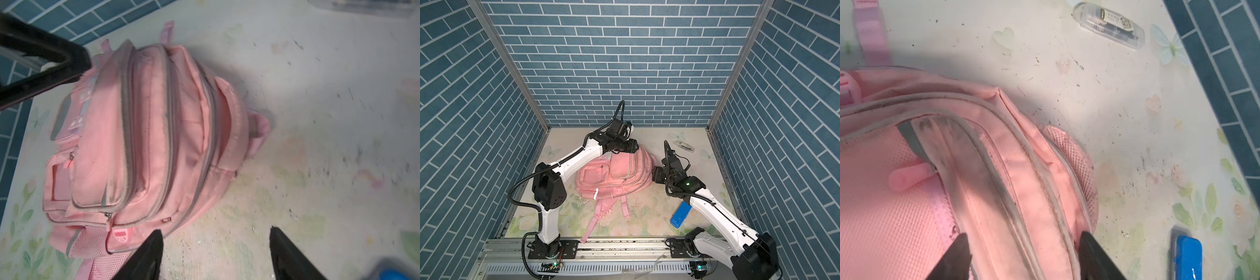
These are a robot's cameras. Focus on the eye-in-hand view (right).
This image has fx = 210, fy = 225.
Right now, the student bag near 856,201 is 0.13 meters from the gripper tips.
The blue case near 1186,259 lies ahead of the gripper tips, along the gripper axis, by 0.14 meters.
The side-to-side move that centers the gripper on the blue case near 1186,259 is 0.27 meters to the right.
